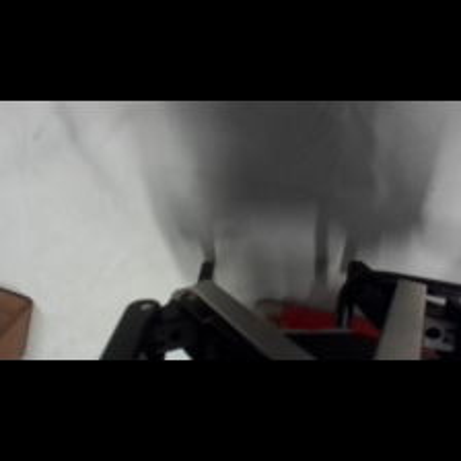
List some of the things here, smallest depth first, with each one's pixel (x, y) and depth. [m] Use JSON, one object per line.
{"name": "red object", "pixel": [295, 317], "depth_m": 0.180}
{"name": "brown cardboard box", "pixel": [15, 309], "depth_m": 0.181}

